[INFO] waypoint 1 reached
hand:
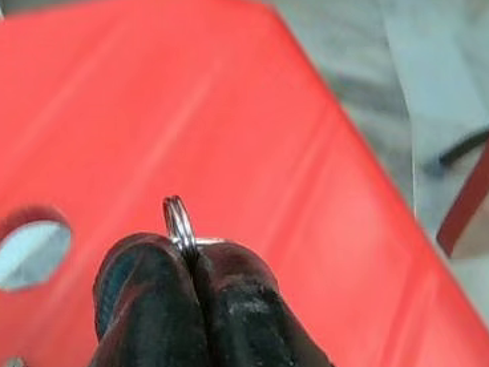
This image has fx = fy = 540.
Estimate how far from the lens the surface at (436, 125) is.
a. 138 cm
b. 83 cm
b.
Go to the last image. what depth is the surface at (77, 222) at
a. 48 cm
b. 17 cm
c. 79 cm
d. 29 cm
b.
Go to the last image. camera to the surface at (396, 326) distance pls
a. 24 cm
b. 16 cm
b.
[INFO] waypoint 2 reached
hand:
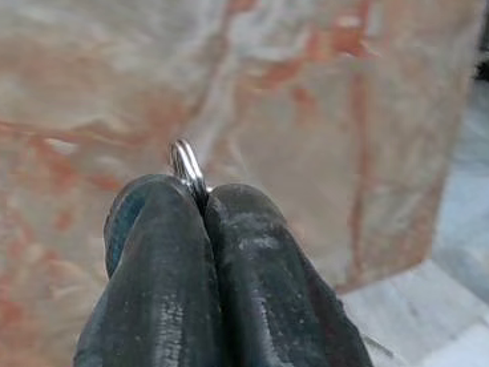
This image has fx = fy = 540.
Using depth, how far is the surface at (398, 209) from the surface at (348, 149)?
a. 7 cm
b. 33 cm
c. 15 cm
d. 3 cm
c.
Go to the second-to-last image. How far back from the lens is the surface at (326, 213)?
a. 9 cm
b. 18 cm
b.
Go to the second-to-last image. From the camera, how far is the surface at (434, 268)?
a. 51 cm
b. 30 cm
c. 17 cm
c.
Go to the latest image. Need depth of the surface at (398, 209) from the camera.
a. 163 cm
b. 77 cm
b.
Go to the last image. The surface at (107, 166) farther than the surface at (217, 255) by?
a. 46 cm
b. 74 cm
a.
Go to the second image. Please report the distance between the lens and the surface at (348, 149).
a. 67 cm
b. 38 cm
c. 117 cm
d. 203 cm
a.
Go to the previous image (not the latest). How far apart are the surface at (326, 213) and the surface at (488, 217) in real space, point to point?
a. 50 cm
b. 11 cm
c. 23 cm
c.
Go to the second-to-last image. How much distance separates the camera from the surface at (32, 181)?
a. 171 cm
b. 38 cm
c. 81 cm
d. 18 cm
d.
